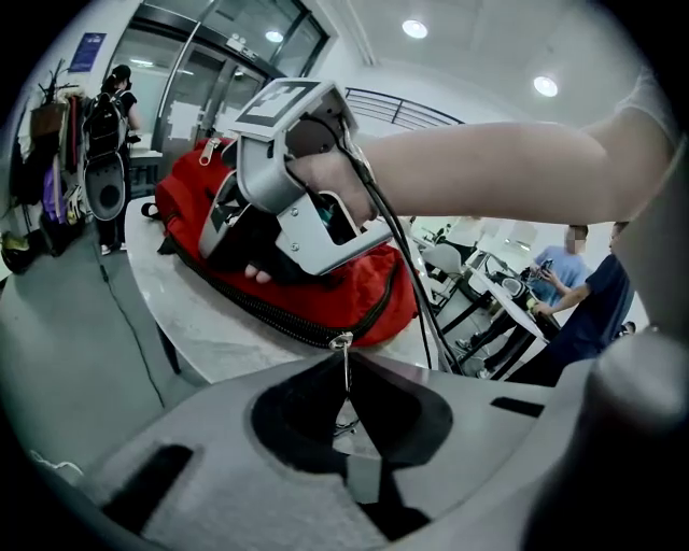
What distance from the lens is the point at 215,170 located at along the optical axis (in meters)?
0.159

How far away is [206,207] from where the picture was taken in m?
0.166
